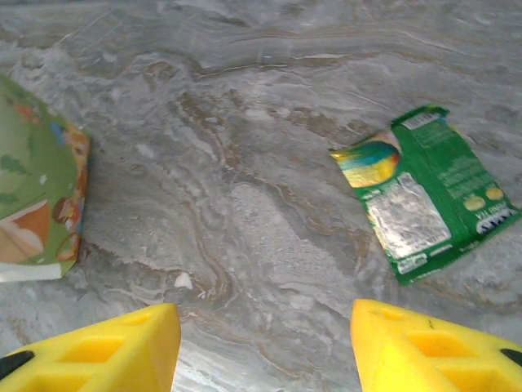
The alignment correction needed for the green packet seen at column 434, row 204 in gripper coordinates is 0.165 meters to the right and 0.065 meters down.
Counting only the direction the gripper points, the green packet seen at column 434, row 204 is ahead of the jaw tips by 0.202 meters.
